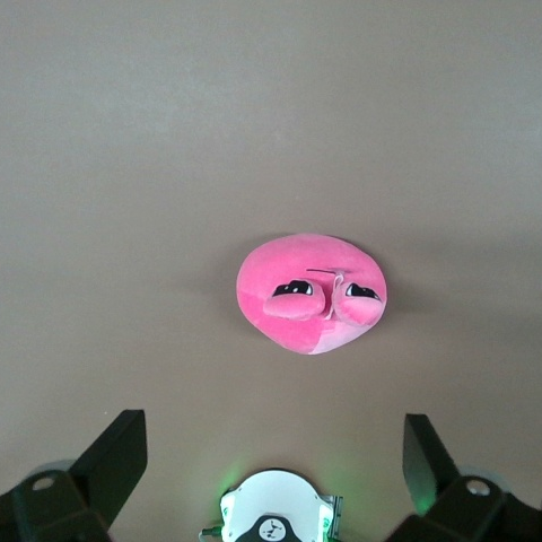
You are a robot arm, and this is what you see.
Question: distance from fingertips to the pink toy at <311, 290>? Tell me briefly.
Answer: Looks like 28.3 cm.

